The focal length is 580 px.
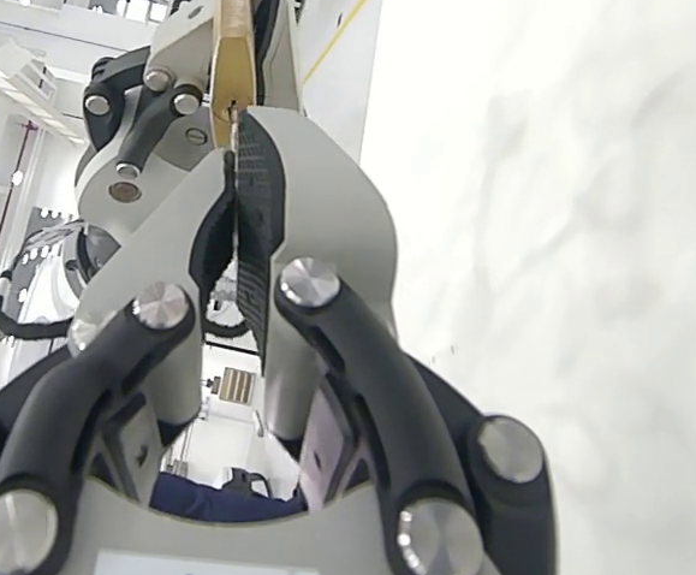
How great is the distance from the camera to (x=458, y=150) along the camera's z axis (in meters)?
0.359

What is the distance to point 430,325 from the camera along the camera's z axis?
374mm

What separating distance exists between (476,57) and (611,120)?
13.2 cm

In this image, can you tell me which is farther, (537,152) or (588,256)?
(537,152)

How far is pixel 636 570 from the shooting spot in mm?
217

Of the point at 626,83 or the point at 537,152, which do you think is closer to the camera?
the point at 626,83

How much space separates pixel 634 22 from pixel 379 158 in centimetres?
27.3

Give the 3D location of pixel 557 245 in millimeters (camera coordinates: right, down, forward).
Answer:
(88, -19, 268)

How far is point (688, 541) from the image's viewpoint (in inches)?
7.86

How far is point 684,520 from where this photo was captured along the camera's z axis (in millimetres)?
202

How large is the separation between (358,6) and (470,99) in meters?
3.844

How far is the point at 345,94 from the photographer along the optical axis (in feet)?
11.823

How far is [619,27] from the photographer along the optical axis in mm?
236

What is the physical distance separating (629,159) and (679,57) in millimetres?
39

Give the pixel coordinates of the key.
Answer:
(233, 126)

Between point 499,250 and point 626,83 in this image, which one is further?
point 499,250

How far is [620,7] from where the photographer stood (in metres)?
0.237

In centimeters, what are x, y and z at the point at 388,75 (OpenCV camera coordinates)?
(4.4, -18.3, 49.8)
